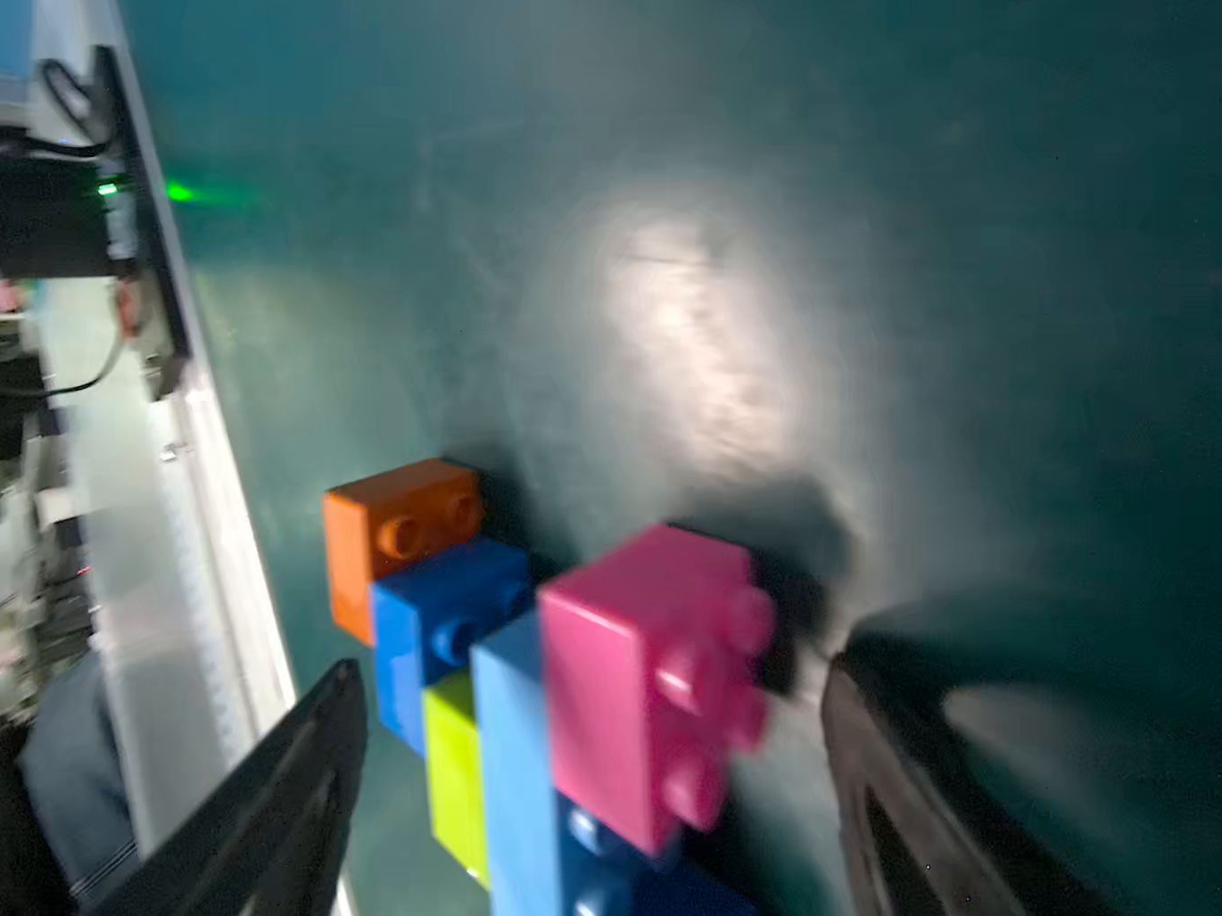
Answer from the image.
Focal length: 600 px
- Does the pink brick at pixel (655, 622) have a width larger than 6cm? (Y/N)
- N
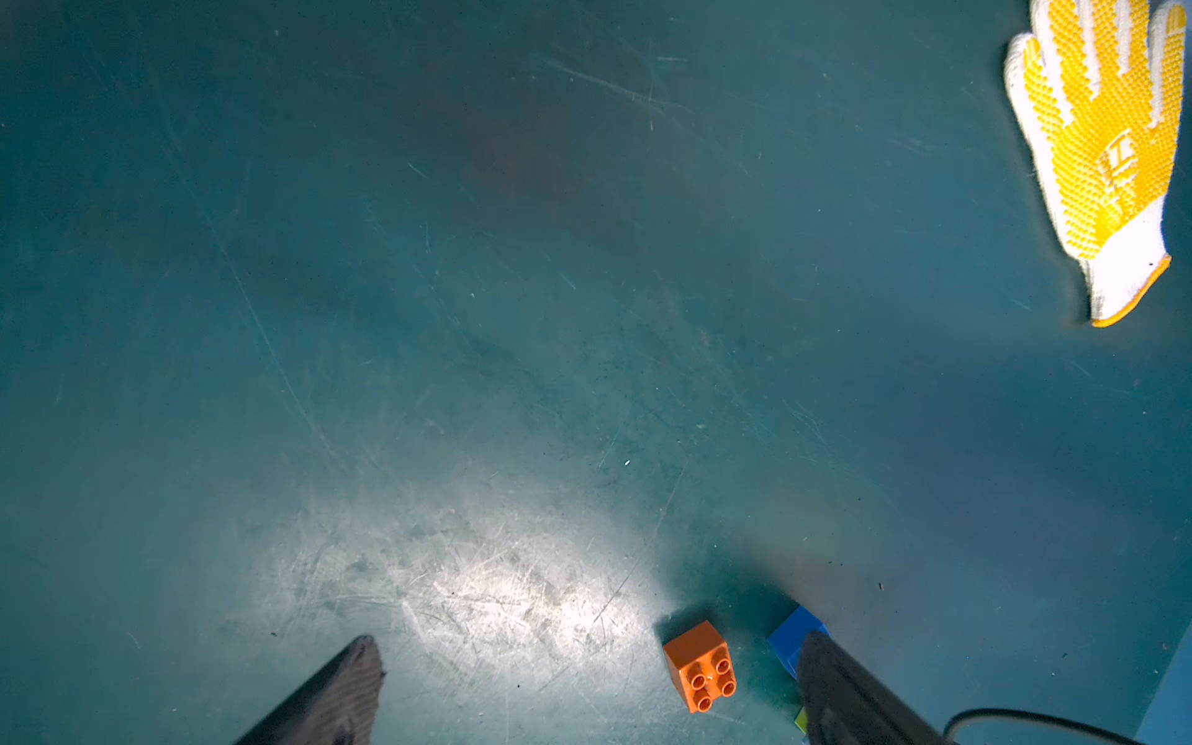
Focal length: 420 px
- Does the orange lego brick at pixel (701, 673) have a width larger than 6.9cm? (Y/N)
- N
